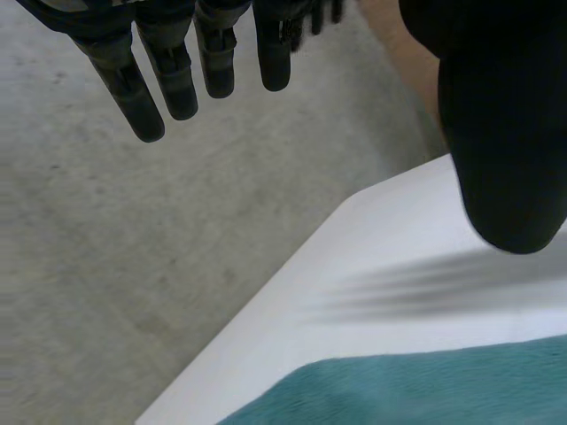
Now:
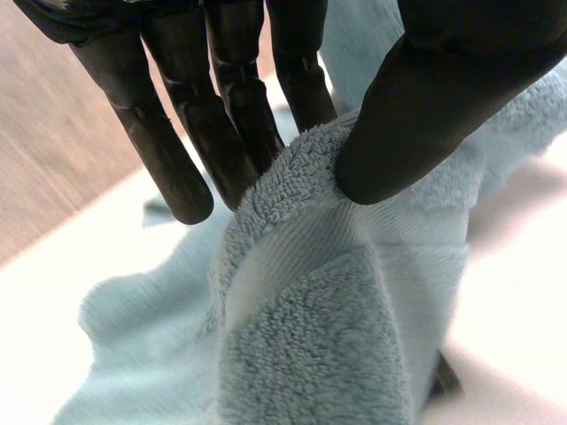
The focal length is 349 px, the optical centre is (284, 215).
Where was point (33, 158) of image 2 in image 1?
[128, 319]
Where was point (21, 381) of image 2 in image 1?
out of view
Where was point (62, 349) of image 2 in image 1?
out of view
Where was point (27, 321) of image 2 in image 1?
out of view
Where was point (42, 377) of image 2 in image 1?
out of view
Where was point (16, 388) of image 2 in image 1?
out of view
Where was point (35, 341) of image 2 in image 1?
out of view
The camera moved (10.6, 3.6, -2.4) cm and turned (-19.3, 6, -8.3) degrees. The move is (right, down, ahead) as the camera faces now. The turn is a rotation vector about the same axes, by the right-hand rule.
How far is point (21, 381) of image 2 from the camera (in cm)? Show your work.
Same point in image 1: out of view, so can't triangulate
Depth ≈ 28.7 cm
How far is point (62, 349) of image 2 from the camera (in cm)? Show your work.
Same point in image 1: out of view, so can't triangulate
Depth ≈ 29.9 cm
